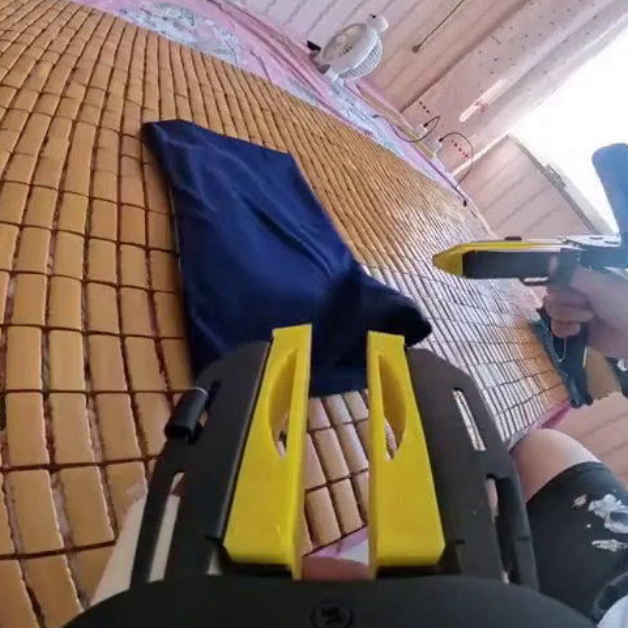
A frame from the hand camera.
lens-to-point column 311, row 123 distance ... 28 inches
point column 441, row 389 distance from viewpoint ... 4 inches
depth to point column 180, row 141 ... 14 inches
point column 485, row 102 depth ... 70 inches
